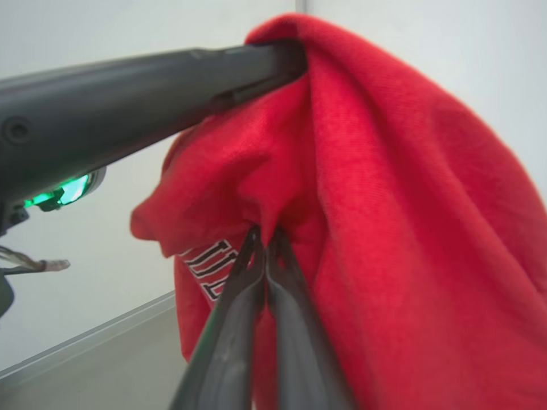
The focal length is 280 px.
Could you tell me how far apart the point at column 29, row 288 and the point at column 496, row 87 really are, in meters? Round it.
Approx. 0.95 m.
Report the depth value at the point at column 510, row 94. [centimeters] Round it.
Approx. 47 cm.
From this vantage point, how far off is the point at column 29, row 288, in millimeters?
Approx. 543 mm.
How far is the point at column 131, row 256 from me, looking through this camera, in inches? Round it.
Approx. 26 in.
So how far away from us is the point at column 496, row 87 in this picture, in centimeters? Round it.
Approx. 48 cm.
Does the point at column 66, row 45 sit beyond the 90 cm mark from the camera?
No.
